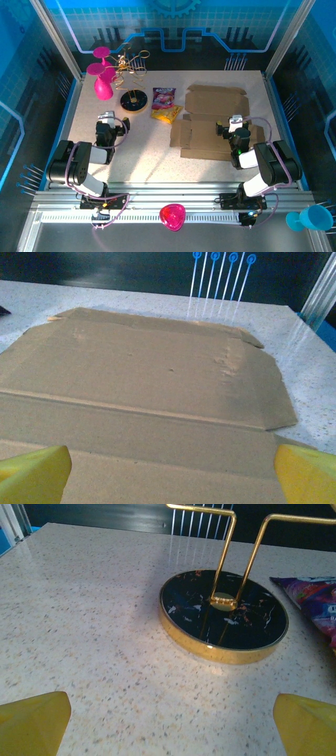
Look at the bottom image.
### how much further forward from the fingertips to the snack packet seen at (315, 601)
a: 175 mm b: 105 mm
a: 175 mm

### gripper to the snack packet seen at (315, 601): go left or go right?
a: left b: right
b: right

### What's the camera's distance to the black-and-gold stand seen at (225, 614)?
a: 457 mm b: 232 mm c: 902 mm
b: 232 mm

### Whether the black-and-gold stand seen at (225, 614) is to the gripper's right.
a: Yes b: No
a: Yes

